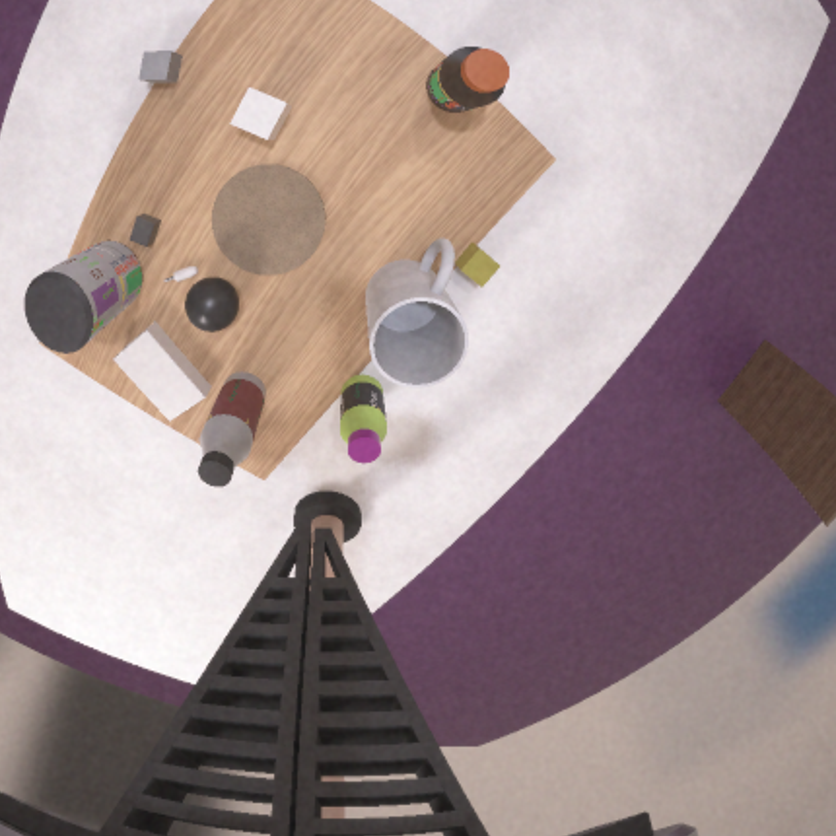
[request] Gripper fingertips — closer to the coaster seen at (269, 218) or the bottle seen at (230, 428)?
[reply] the bottle
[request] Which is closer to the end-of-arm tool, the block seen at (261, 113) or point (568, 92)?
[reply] the block seen at (261, 113)
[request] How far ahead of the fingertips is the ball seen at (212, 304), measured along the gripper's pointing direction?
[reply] ~273 mm
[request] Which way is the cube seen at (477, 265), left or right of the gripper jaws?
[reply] right
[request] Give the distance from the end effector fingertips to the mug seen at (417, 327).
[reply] ~333 mm
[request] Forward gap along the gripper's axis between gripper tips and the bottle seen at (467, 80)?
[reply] ~216 mm
